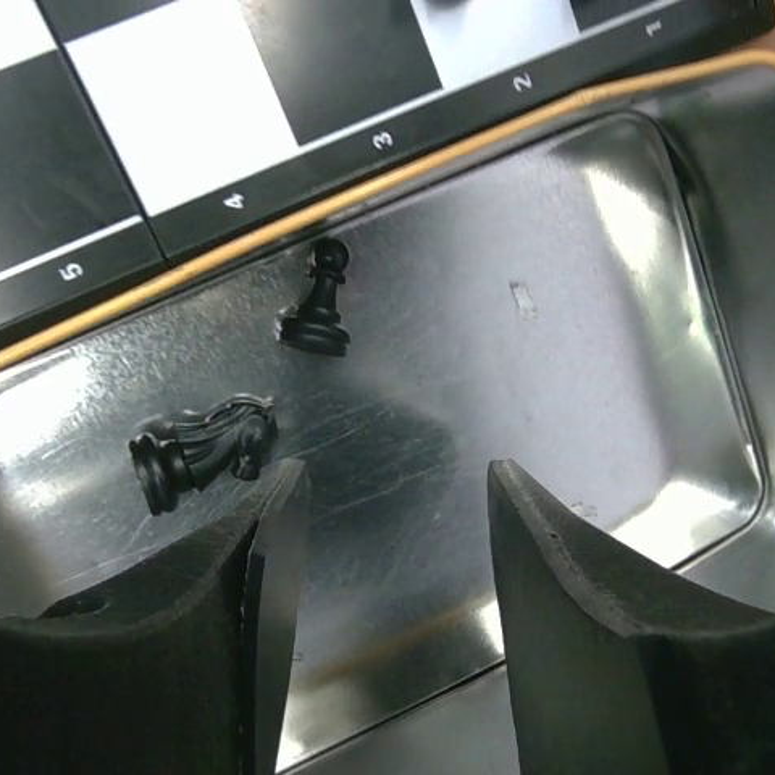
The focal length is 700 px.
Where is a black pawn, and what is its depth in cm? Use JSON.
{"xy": [312, 331], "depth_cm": 15.3}
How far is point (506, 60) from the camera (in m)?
0.141
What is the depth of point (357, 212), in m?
0.151
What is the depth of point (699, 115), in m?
0.146
